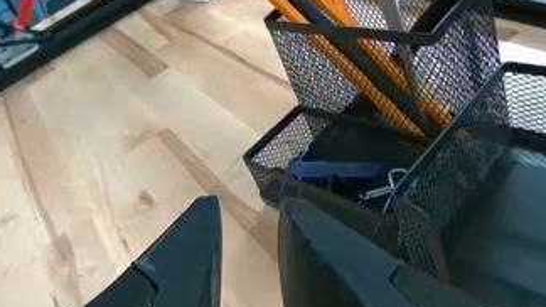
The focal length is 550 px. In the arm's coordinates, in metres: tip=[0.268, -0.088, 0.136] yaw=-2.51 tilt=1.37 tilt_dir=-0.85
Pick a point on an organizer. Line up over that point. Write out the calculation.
Organizer: at (410, 110)
Spot straight below the gripper: below the picture
Error right in the picture ≈ 0.057 m
Error up in the picture ≈ 0.165 m
Picture right, in the arm's axes = (cos(yaw), sin(yaw)) = (cos(-2.51), sin(-2.51)) = (-0.807, -0.590)
Picture up, in the arm's axes = (-sin(yaw), cos(yaw)) = (0.590, -0.807)
Move = error right * picture right + error up * picture up = 0.057 * (-0.807, -0.590) + 0.165 * (0.590, -0.807) = (0.051, -0.167) m
Target = tip + move = (0.268, -0.088) + (0.051, -0.167) = (0.319, -0.255) m
Distance to move = sqrt(0.051^2 + (-0.167)^2) = 0.175 m
Lined up already (within 0.02 m)? 0.175 >= 0.02, so no
